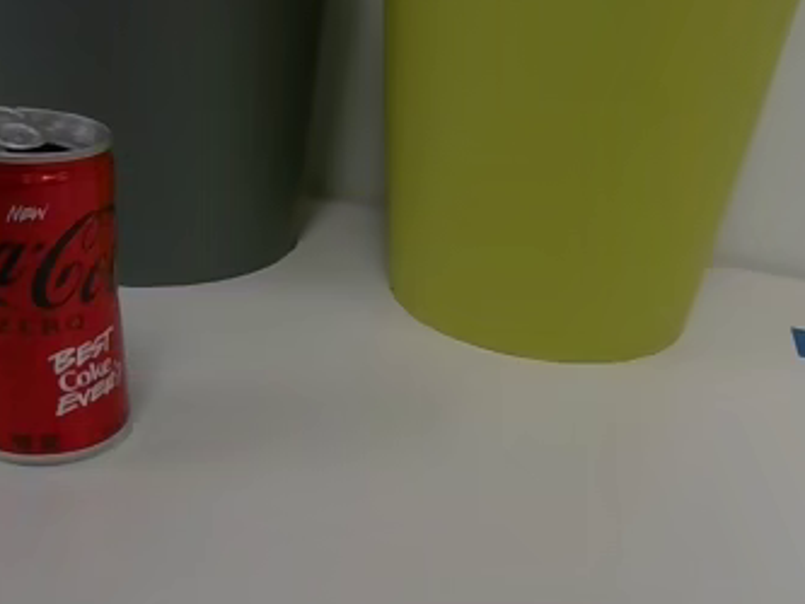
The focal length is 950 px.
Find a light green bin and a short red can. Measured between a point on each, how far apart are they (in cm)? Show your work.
Light green bin: at (588, 47), depth ≈ 35.5 cm
Short red can: at (30, 283), depth ≈ 27.9 cm
Offset in the image plane ≈ 19.8 cm
Depth offset = 35.5 − 27.9 = 7.6 cm
Distance = √(offset in the image plane² + depth offset²) = √(19.8² + 7.6²) = 21.2 cm
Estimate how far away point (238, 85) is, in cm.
41.4
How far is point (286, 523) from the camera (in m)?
0.307
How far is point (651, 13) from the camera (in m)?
0.349
